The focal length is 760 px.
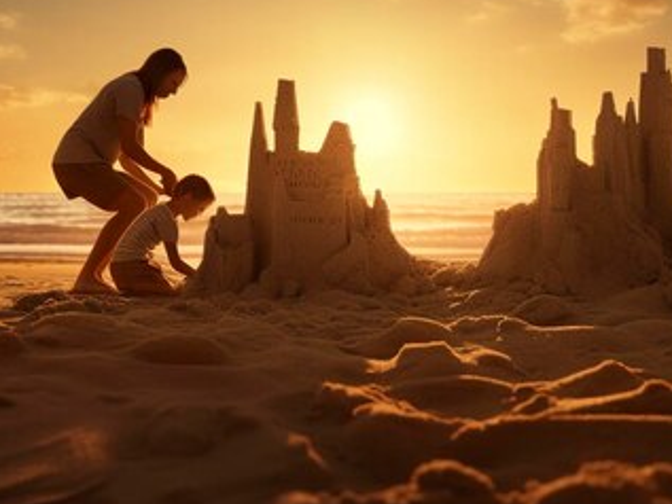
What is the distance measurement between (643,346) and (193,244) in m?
13.6

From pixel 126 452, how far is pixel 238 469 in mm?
356

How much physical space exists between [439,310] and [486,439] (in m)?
3.23

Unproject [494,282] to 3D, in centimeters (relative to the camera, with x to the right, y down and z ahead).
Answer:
(123, 23, 595)

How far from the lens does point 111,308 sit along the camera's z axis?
507cm

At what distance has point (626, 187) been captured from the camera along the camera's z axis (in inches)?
235

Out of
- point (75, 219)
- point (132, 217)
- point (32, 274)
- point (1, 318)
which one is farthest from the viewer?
point (75, 219)

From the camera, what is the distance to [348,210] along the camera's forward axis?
20.5 ft

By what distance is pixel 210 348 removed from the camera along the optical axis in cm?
314

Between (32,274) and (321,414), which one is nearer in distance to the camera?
(321,414)

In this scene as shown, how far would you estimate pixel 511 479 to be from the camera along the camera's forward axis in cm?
191

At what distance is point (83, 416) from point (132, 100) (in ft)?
12.6

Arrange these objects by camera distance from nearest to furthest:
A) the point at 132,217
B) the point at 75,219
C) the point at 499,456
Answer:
the point at 499,456, the point at 132,217, the point at 75,219

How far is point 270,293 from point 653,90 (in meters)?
3.53

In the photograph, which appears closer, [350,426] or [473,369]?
[350,426]

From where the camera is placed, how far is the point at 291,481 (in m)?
1.92

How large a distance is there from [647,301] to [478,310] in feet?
3.49

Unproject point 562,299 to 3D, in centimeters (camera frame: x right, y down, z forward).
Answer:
(149, 31, 509)

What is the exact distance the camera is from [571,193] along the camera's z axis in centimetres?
585

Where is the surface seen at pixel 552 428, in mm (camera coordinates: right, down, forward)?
(596, 486, 2155)

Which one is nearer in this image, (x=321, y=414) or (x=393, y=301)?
(x=321, y=414)

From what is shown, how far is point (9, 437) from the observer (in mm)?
2237

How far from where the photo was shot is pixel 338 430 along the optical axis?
7.45 feet
